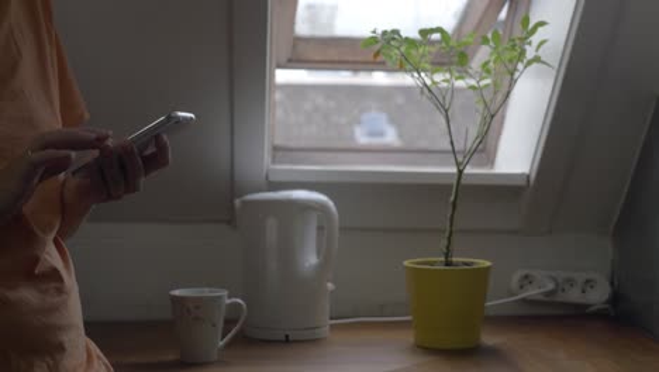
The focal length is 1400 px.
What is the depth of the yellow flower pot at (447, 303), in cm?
218.4
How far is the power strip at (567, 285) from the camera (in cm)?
247.3
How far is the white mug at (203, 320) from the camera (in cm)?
206.1
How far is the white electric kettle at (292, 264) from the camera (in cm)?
224.6
